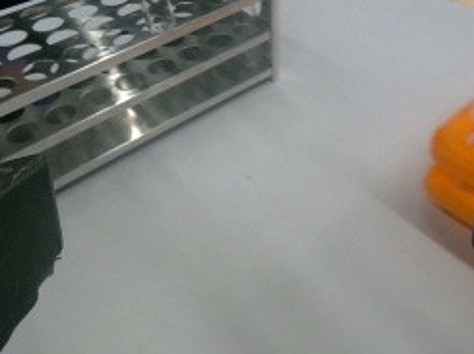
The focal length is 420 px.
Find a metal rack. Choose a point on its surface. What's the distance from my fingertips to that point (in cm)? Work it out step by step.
Where the fingertips would meet: pixel (268, 194), depth ≈ 11.2 cm
Metal rack: pixel (55, 82), depth ≈ 21.6 cm
Ahead = object depth - fingertip depth = 21.6 - 11.2 = 10.4 cm
Right of the fingertips ≈ -10.2 cm
Down from the fingertips ≈ -5.2 cm
Distance = √(ahead² + right² + down²) = √(10.4² + (-10.2)² + (-5.2)²) = 15.5 cm
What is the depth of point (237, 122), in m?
0.29
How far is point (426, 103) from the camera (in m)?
0.29
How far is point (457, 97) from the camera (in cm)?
29.5
